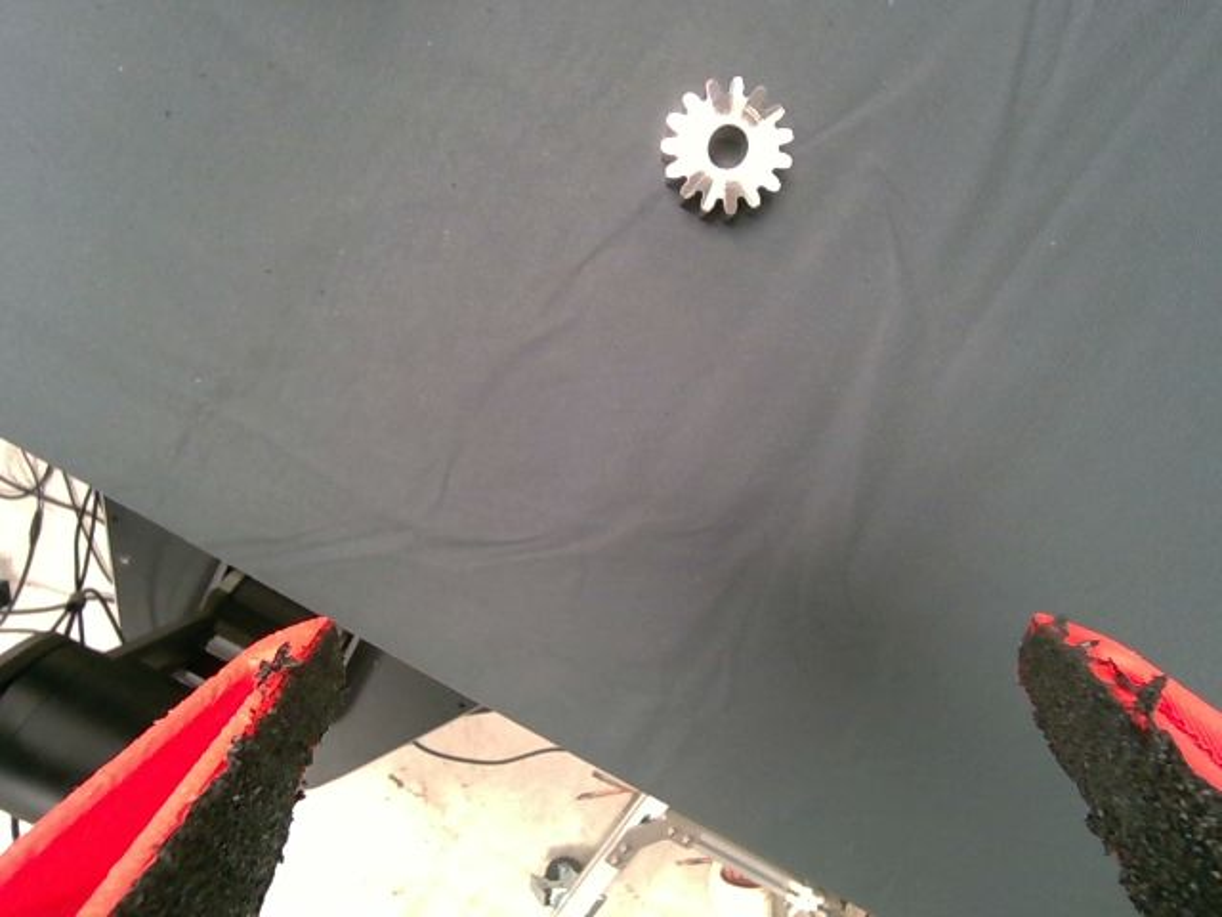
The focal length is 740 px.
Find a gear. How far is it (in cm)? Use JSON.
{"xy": [722, 144], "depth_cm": 29.7}
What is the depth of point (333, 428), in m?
0.346
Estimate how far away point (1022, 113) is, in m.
0.307
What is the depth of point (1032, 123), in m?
0.308
